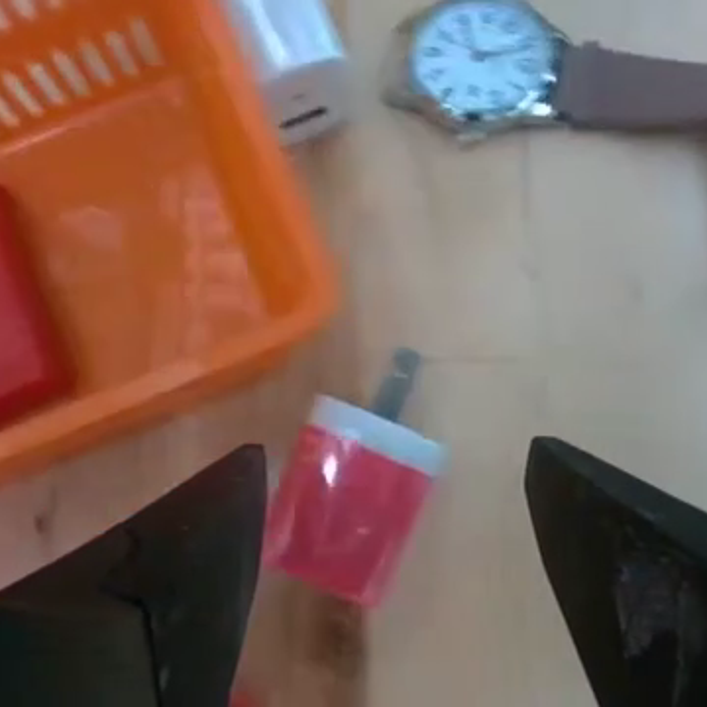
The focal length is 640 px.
[request] Suppose the planner mirrors the frame horizontally. Which side, left or right, holds the orange basket located at (x=91, y=95)?
(A) right
(B) left
[reply] (A)
[request] To slide the watch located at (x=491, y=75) to the horizontal centre of the photo, which way should it move, left or right?
(A) left
(B) right
[reply] (A)
[request] Which side of the photo is the watch not on, right or left?
(A) right
(B) left
[reply] (B)
